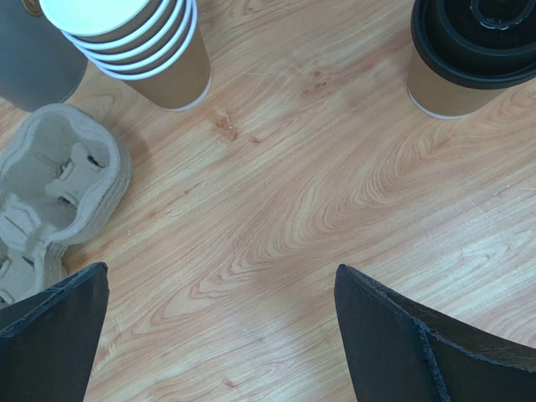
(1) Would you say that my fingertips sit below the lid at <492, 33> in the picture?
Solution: Yes.
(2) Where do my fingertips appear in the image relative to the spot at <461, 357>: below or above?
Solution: Above.
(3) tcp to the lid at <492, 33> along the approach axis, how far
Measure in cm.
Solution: Around 14.7 centimetres.
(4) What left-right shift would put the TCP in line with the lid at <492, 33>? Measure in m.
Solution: 0.151 metres to the right.
